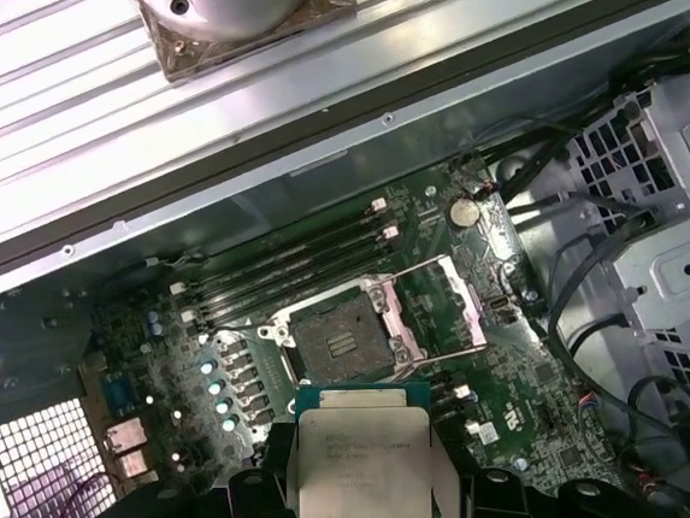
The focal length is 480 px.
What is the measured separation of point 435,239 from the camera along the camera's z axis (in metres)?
0.34

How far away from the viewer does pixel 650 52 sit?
10.50 inches

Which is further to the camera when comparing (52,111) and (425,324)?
(52,111)

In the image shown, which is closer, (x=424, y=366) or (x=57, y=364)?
(x=57, y=364)

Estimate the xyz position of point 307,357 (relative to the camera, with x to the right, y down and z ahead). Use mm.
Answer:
(-26, 67, 327)

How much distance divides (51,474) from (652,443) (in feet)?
1.23

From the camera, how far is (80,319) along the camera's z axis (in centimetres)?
27.9

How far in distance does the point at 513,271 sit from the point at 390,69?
7.01 inches

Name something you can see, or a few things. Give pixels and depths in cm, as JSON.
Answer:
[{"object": "cpu cover", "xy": [441, 307], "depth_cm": 33.3}]

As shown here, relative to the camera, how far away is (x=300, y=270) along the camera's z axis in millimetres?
333

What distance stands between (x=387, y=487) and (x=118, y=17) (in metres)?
0.40

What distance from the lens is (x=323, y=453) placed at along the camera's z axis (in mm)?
153

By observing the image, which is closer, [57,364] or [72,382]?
[57,364]

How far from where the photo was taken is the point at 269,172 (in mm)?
190

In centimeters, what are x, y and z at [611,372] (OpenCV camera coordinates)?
(19.0, 8.1, 34.2)

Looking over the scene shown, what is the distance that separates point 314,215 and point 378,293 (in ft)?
0.23

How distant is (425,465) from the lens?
15.3 centimetres

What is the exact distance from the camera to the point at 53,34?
1.213ft
